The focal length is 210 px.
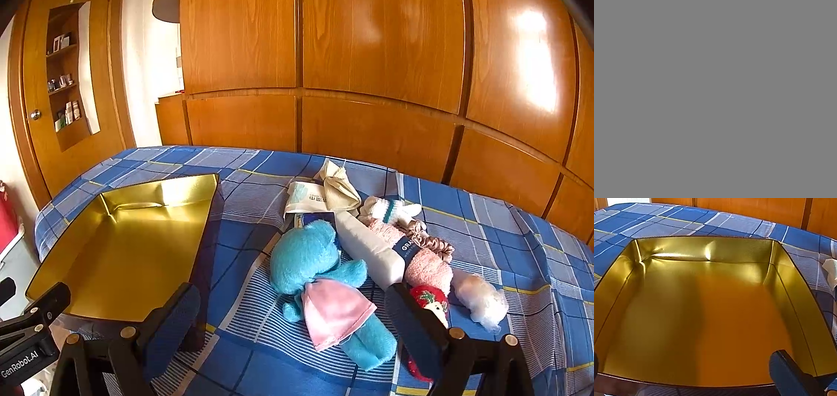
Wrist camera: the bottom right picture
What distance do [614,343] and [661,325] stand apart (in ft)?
0.221

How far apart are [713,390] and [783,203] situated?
22.22 inches

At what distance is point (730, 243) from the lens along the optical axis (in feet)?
1.200

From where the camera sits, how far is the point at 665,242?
365 mm

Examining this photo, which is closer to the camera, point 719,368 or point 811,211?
point 719,368

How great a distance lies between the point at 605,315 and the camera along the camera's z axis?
25.7cm

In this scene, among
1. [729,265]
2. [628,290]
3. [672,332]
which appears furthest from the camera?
[729,265]

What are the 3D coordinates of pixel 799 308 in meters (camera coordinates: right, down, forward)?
(0.117, 0.016, 0.270)

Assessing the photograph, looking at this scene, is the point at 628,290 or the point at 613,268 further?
the point at 628,290

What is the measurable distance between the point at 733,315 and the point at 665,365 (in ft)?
0.377

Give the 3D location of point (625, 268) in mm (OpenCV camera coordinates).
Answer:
(-153, -49, 325)

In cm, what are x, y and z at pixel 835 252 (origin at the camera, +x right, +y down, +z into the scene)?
(31.2, -10.7, 45.3)

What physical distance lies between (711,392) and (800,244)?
1.368 feet

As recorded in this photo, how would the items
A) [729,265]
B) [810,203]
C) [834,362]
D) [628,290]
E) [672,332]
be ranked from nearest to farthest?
[834,362] < [672,332] < [628,290] < [729,265] < [810,203]

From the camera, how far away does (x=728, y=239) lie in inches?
14.26

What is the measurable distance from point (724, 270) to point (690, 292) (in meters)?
0.082

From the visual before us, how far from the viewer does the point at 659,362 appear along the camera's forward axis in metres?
0.221

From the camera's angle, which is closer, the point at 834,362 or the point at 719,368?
the point at 834,362

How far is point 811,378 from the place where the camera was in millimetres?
83

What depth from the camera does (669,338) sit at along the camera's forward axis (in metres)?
0.248

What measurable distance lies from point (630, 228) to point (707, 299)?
1.184 ft

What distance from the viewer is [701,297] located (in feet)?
1.006

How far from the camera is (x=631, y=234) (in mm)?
480
